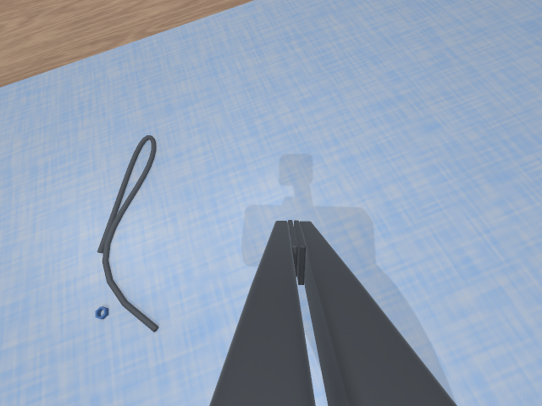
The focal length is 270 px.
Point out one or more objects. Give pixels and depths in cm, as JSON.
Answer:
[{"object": "nut", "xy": [99, 311], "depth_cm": 24.8}]

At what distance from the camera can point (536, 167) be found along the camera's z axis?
0.850 feet

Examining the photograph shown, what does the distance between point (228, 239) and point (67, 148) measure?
25.2cm

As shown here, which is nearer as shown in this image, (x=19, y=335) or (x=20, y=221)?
(x=19, y=335)

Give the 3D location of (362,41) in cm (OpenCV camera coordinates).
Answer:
(12.2, -21.7, 35.9)

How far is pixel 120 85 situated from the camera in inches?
14.90

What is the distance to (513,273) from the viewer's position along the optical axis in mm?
224

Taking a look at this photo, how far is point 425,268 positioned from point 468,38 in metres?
0.308

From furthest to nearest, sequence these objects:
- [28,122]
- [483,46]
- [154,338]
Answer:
[28,122]
[483,46]
[154,338]

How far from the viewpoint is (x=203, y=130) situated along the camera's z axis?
32.6 cm

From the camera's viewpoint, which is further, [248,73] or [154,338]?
[248,73]

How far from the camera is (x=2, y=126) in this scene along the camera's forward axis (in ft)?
1.218

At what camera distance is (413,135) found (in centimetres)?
29.0

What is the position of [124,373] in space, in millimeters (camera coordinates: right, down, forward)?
(-123, 144, 226)

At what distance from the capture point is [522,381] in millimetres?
194

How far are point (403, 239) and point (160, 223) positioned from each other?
240 mm

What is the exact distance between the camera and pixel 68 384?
0.228 metres

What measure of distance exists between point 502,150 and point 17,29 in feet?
2.660
